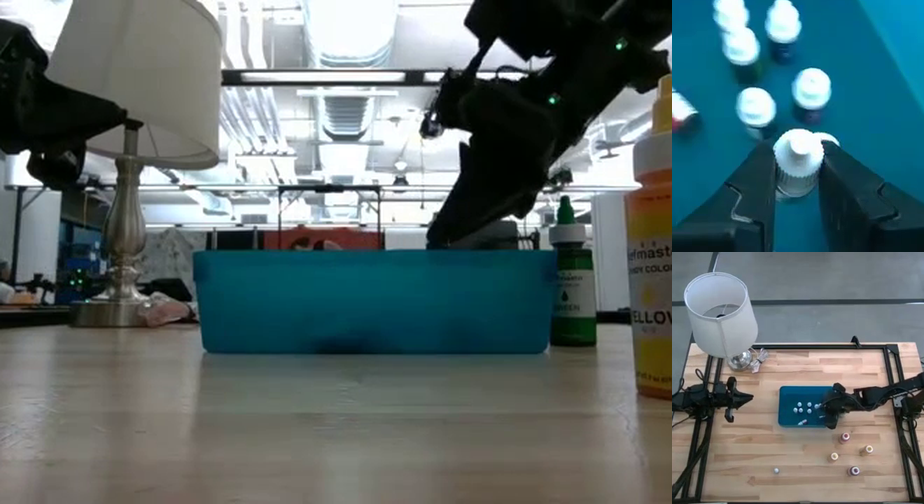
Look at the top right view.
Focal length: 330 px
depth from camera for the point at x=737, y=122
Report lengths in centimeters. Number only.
20.0
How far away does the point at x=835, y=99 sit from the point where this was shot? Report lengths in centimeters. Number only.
20.8
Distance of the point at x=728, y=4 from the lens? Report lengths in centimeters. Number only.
17.8
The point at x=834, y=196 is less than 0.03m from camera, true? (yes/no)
no
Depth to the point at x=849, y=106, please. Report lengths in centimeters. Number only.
20.7
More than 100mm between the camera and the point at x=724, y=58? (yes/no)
yes
